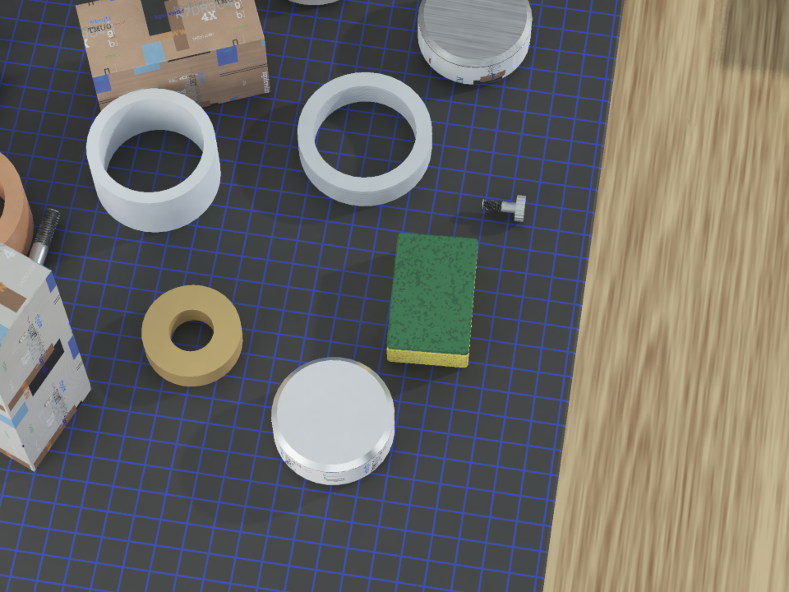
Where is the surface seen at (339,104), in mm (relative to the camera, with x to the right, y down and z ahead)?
(-41, -143, 1704)

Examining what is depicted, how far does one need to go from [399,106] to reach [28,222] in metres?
0.29

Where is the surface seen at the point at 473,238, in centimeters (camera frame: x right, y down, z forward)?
(5.7, -4.1, 163.2)

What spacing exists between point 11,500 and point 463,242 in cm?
36.5

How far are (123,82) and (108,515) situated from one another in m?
0.31

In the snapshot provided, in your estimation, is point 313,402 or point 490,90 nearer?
point 313,402

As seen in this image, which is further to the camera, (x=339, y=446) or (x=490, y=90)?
(x=490, y=90)

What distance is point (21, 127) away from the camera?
1.70 meters

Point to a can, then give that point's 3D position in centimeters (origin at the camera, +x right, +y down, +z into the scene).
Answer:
[333,420], at (-4.2, 8.6, 157.1)

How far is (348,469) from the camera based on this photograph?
1.56m

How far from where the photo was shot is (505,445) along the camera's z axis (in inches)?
63.01

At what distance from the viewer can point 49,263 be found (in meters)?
1.66

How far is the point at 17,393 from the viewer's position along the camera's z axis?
1.49m

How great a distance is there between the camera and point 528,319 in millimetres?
1639

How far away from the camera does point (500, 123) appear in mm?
1703

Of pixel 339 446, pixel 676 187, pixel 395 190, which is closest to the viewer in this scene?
pixel 339 446

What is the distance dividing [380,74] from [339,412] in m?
0.27

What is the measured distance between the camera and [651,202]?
2.48 meters
